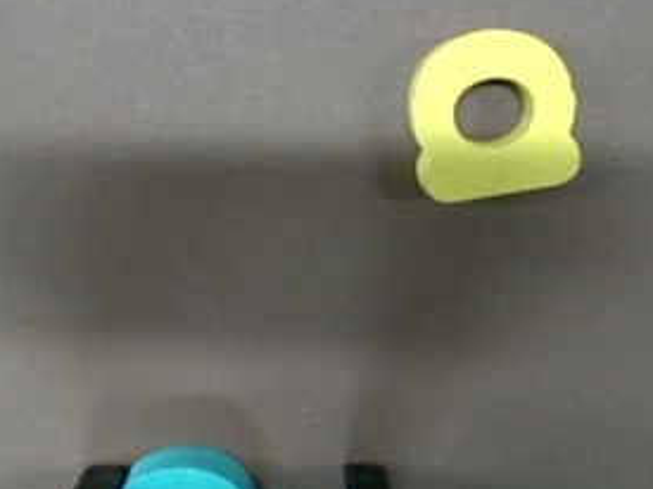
Please report the distance between the lens and pixel [252, 480].

~0.157 meters.

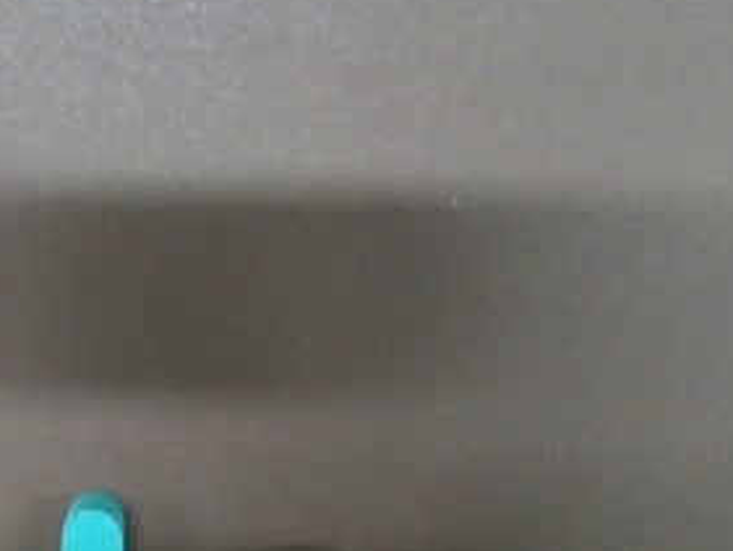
Please report the distance between the lens and pixel [87, 165].

~0.145 meters.

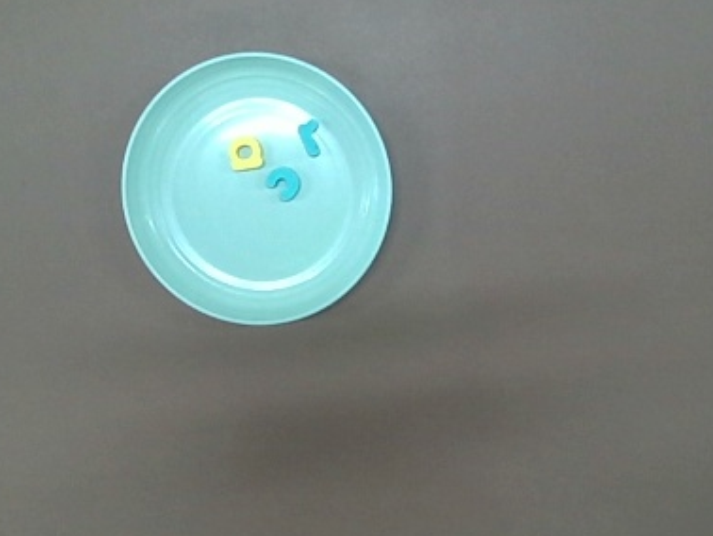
Please report the distance between the lens and pixel [402, 291].

~0.567 meters.

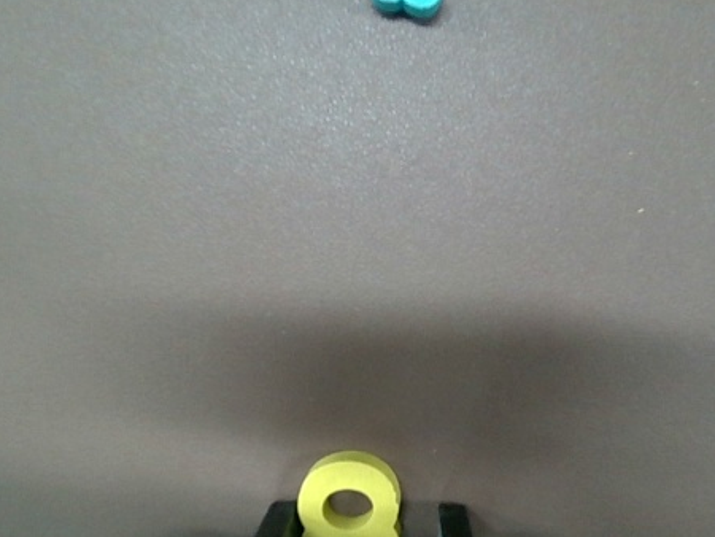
Please report the distance between the lens and pixel [596, 479].

~0.146 meters.

